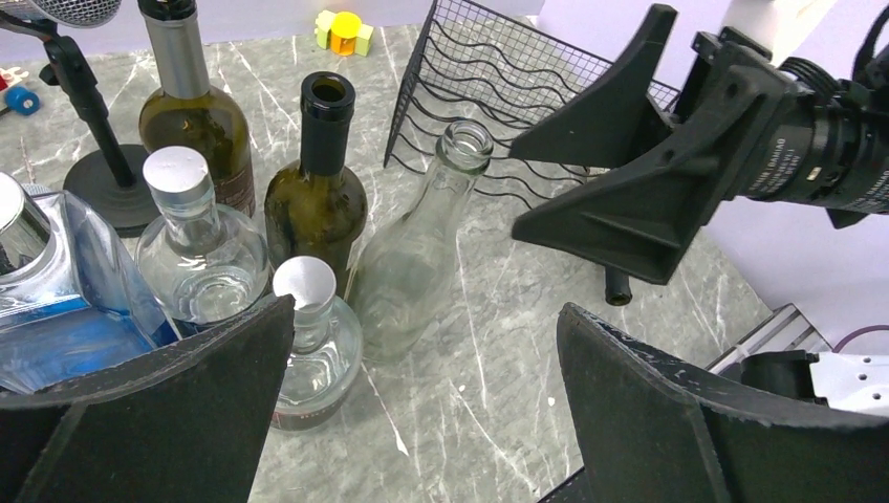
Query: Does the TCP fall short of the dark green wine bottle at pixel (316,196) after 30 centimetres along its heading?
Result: No.
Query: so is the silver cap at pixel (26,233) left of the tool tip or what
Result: Yes.
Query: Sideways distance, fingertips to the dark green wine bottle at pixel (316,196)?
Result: 8.1 centimetres left.
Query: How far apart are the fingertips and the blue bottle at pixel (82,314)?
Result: 14.3 centimetres.
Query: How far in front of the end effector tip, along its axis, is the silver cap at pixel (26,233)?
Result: 2.4 centimetres.
